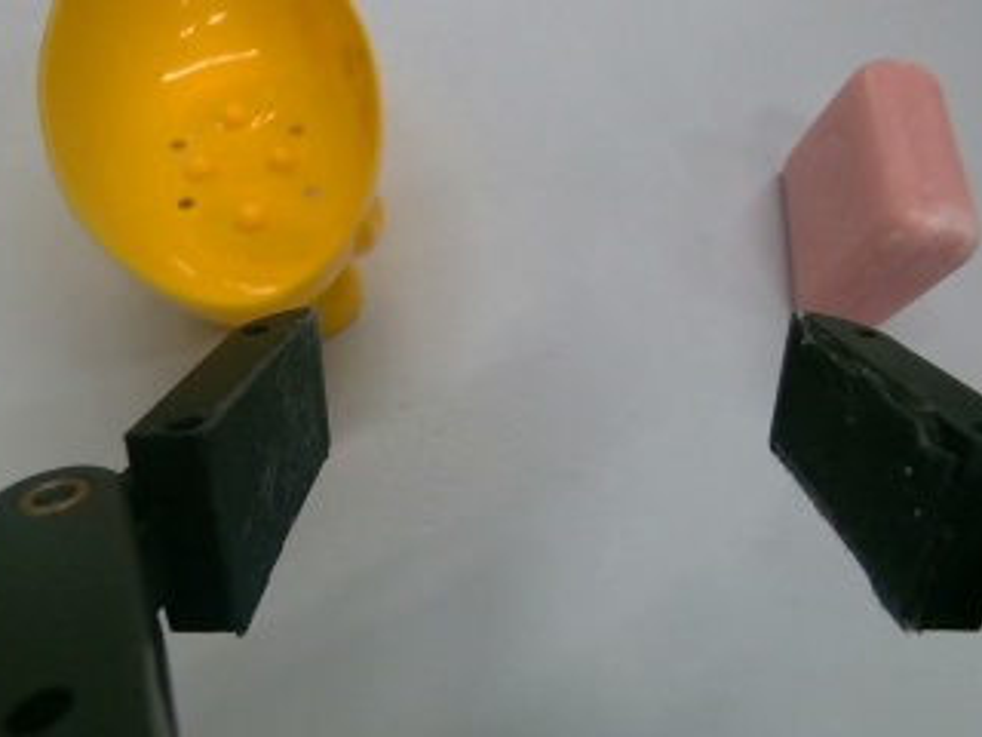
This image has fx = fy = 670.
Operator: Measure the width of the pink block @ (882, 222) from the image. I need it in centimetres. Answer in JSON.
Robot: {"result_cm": 5.5}
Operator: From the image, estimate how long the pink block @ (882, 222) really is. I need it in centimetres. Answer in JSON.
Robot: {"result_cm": 8.0}
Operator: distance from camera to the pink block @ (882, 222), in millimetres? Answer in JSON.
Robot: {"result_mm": 184}
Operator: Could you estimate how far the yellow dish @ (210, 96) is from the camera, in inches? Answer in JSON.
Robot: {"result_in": 6.8}
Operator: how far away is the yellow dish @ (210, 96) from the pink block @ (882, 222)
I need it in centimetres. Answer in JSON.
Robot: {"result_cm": 18.4}
